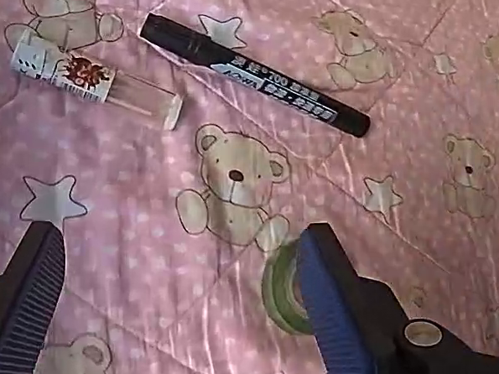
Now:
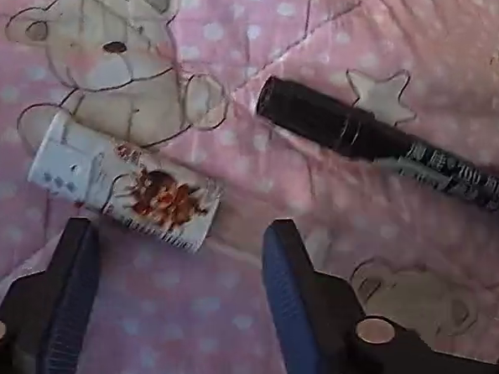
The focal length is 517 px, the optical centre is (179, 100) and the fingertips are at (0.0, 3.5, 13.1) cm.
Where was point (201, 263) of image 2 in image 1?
[104, 109]
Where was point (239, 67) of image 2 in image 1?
[132, 10]
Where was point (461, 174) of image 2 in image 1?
[272, 78]
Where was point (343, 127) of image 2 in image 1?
[189, 43]
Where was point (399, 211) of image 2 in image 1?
[231, 99]
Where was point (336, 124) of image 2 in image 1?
[185, 41]
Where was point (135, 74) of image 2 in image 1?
[71, 9]
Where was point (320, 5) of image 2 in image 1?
out of view
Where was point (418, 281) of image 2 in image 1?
[244, 142]
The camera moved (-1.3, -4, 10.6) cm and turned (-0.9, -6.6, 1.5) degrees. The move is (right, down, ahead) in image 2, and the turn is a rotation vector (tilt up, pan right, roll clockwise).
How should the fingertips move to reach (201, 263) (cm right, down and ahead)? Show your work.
In image 1: (104, 109)
Lens distortion: small
With the camera's turn undone = (104, 109) rotated by (0.9, 6.6, -1.5) degrees = (164, 102)
Parallax in y = 102 - 263 = -161 px
Pixels from centre = 102 - 100 = 2 px
Depth = (focal length * move down - pixels from centre * move ahead) / parallax = (517 * (-4) - 2 * 10.6) / (-161) = (-2068 - 21.2) / (-161) = -2089.2 / (-161) = 13.0 cm
Right of the camera: about 0.6 cm
Down from the camera: about 4.3 cm
Offset = (right, down, depth) - fingertips = (0.6, 4.3, 13.0) - (0.0, 3.5, 13.1) = (0.6, 0.8, -0.1) cm
Between the fingers? yes
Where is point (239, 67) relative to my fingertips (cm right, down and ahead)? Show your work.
In image 1: (132, 10)
Lens distortion: small
With the camera's turn undone = (132, 10) rotated by (0.9, 6.6, -1.5) degrees = (189, 2)
Parallax in y = 2 - 67 = -65 px
Pixels from centre = 2 - 100 = -98 px
Depth = (focal length * move down - pixels from centre * move ahead) / parallax = (517 * (-4) - (-98) * 10.6) / (-65) = (-2068 - (-1038.8)) / (-65) = -1029.2 / (-65) = 15.8 cm
Right of the camera = (x - centre x) * depth / focal length = (239 - 179) * 15.8 / 517 = 1.8 cm
Down from the camera = (y - centre y) * depth / focal length = (67 - 100) * 15.8 / 517 = -1.0 cm
Offset = (right, down, depth) - fingertips = (1.8, -1.0, 15.8) - (0.0, 3.5, 13.1) = (1.8, -4.5, 2.7) cm
Between the fingers? no
